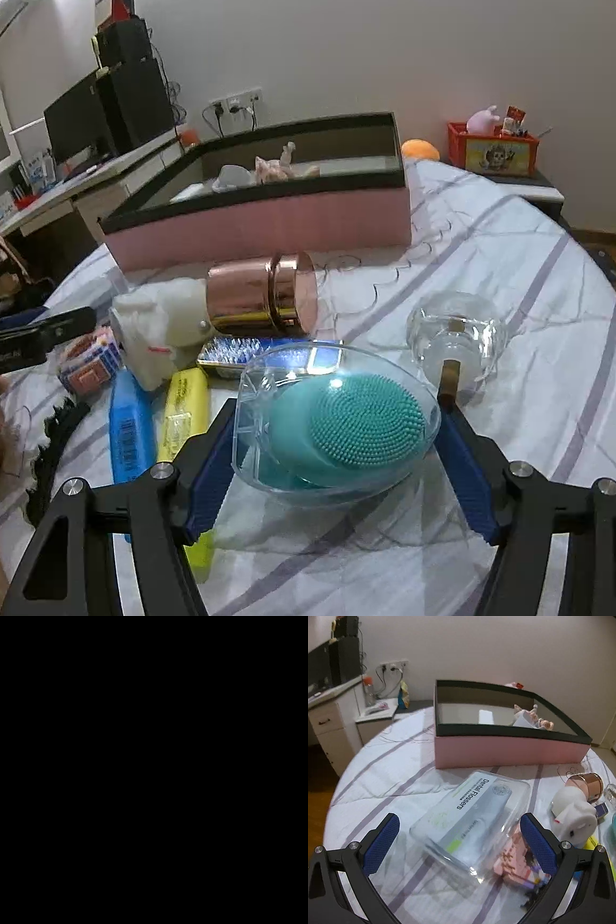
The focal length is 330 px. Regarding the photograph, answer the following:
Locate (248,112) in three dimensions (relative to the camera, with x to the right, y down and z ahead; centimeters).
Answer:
(-26.6, -81.9, 120.1)

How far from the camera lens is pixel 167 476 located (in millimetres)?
71

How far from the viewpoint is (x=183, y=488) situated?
0.069 meters

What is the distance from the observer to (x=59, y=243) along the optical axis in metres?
1.990

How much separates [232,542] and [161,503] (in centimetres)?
6.4

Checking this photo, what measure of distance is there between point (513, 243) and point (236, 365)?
0.204 metres

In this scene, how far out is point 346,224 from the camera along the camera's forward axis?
225mm

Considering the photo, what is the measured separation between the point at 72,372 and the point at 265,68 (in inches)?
53.07

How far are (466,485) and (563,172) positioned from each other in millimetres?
1618

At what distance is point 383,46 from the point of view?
3.060ft

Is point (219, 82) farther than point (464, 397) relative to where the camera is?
Yes

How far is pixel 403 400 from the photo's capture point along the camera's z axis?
0.323 feet

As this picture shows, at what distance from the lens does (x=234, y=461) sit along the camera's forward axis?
0.090 meters

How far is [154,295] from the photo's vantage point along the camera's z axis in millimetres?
174

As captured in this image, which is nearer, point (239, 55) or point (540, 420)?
point (540, 420)

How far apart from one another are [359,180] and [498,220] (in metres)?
0.123

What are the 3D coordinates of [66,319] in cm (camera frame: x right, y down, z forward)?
(-16.2, 0.5, 17.8)

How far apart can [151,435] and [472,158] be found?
1.223 metres

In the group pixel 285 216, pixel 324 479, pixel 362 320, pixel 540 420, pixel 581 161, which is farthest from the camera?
pixel 581 161

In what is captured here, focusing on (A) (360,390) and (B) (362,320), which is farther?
(B) (362,320)

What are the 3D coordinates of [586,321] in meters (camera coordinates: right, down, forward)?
(0.158, 0.006, 0.140)

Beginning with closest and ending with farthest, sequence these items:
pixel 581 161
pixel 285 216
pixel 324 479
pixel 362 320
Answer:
pixel 324 479, pixel 362 320, pixel 285 216, pixel 581 161

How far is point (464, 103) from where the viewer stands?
101.5 cm
